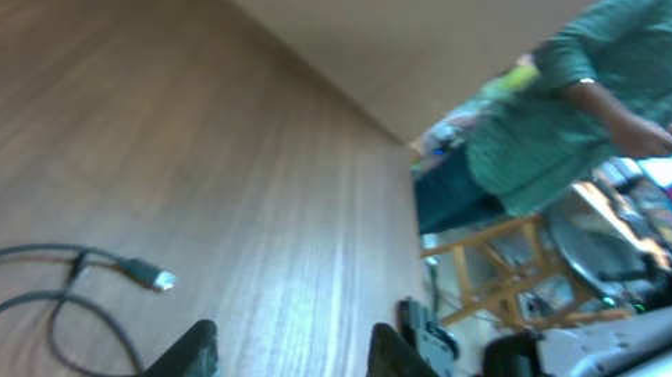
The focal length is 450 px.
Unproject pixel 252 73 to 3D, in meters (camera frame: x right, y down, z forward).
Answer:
(-0.123, -0.170, 0.654)

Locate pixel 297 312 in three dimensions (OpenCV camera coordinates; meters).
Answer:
(-0.042, 0.130, 0.474)

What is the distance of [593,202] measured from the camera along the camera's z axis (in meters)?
1.786

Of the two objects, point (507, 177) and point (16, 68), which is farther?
point (507, 177)

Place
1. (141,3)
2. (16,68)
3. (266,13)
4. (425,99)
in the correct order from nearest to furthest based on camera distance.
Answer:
(16,68)
(141,3)
(266,13)
(425,99)

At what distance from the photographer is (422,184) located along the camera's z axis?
4.403 ft

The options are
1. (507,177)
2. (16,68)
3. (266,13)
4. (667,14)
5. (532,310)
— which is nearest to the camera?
(16,68)

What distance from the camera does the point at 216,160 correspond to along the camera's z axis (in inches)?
19.86

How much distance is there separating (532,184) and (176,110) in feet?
3.213

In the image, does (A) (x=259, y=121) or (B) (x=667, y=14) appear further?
(B) (x=667, y=14)

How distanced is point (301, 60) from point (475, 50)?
293mm

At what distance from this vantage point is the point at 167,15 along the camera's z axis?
0.581m

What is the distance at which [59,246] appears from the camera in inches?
12.99

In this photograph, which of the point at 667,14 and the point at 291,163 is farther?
the point at 667,14

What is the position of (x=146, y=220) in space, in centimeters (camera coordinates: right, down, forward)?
(-17.3, 2.9, 39.9)

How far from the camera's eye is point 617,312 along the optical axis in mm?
1469

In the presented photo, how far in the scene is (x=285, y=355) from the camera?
1.426ft

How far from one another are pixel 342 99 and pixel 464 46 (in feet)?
0.724

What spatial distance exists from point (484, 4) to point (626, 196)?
5.444ft

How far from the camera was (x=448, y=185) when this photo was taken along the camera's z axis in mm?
1284

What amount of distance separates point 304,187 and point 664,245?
6.916 ft

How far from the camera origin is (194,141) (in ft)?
1.629

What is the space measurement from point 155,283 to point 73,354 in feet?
0.273
